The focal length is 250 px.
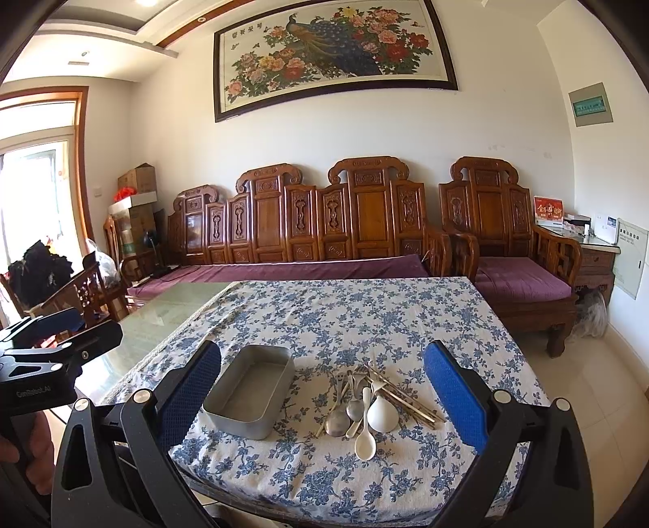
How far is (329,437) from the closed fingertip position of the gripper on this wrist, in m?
0.316

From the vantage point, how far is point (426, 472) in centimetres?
25.3

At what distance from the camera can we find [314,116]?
1.467 m

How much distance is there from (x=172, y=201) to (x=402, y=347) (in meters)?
2.249

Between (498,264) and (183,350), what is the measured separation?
5.016 feet

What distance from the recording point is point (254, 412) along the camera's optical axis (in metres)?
0.405

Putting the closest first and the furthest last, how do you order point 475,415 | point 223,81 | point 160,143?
point 475,415 < point 223,81 < point 160,143

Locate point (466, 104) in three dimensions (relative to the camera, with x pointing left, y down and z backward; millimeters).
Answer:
(-970, -1147, -1188)

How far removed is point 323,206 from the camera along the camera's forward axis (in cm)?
159.4

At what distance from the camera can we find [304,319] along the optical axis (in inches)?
28.62

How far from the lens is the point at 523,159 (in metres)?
1.192

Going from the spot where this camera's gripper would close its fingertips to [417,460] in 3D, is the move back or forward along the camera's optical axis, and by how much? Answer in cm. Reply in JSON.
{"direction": "forward", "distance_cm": 14.7}

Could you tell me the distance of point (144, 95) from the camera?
163.1 centimetres

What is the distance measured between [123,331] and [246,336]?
0.542 meters

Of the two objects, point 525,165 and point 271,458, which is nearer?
point 271,458

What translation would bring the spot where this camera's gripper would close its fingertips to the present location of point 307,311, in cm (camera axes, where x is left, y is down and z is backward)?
(5.0, 7.9, -63.6)

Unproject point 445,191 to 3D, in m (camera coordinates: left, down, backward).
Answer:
(-0.781, -0.525, -1.392)

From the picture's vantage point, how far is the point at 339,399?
426mm

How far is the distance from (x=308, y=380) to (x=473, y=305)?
54.0 centimetres

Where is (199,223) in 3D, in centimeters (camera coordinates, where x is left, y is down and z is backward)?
(102.2, -41.4, -185.9)

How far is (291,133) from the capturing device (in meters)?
1.540

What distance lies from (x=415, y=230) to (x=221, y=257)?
4.651ft

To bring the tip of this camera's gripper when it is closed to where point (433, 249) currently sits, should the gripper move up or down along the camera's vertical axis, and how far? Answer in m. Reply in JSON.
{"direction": "up", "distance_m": 0.158}

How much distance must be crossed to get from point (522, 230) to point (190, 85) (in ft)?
9.488

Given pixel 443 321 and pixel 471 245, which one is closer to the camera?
pixel 443 321

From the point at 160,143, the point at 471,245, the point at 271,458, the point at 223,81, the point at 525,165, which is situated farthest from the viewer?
the point at 160,143
